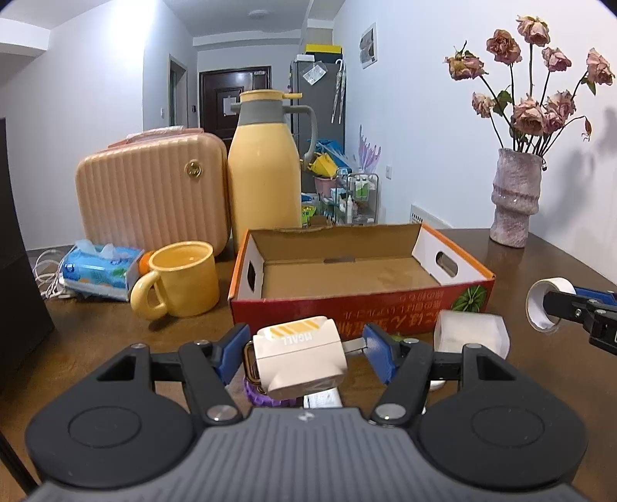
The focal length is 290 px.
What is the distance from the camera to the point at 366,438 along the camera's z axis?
0.166ft

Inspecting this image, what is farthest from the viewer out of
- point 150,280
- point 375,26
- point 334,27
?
point 334,27

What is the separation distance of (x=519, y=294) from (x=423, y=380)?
472 mm

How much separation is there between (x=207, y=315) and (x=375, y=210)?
76.53 inches

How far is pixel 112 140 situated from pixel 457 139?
277.4 centimetres

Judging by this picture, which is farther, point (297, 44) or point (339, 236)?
point (297, 44)

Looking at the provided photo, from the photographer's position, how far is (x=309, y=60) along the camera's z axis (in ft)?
8.22

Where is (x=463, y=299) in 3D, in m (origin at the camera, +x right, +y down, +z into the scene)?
(0.193, 0.052, 0.318)

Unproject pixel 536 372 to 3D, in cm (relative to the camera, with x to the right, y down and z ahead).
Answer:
(27.5, 13.7, 24.4)

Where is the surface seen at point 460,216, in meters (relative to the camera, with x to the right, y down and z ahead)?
(0.682, -0.186, 1.152)

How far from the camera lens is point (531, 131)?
0.38 meters

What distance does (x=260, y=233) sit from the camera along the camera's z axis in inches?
19.26

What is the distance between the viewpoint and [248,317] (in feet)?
0.96

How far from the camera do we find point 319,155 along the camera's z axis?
8.709 ft

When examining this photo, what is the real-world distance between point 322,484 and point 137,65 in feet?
9.88

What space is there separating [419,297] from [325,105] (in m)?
2.94

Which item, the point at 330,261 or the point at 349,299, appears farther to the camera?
the point at 330,261

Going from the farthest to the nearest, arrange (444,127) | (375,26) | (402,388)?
(375,26), (444,127), (402,388)

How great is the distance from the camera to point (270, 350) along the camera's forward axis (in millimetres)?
128

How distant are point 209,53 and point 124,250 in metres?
4.68

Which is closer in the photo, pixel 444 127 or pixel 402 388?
pixel 402 388

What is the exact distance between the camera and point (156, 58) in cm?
216.6

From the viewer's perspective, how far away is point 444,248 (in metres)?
0.44
